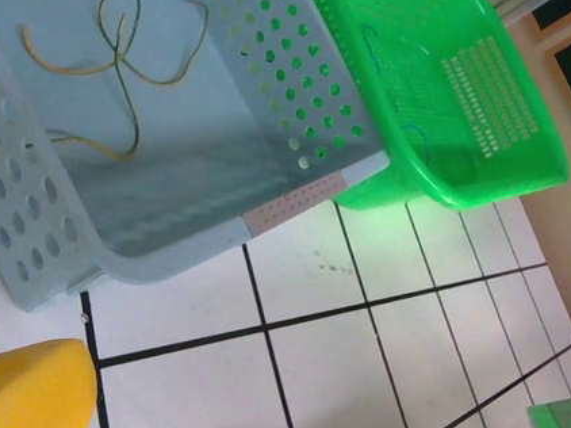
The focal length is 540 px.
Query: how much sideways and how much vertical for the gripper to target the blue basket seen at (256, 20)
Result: Left: 6.5 cm; up: 0.4 cm.
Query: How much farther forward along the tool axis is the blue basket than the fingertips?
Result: 29.8 cm.
